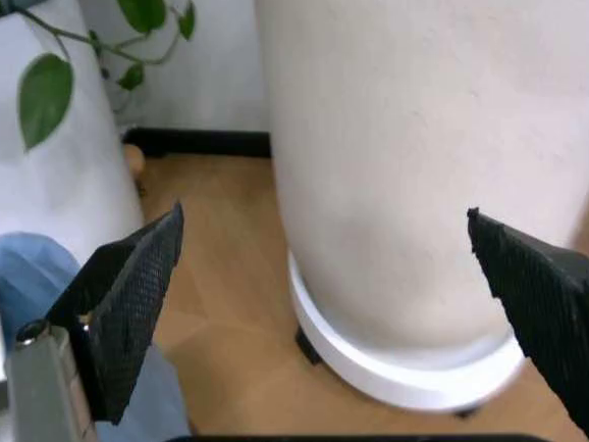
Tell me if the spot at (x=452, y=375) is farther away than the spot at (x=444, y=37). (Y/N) Y
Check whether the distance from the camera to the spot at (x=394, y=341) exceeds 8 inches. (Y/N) Y
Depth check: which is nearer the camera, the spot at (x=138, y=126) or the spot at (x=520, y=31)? spot at (x=520, y=31)
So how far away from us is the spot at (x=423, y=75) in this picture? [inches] 9.3
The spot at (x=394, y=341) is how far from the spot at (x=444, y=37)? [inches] 10.6
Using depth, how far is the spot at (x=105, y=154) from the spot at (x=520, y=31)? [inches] 27.7
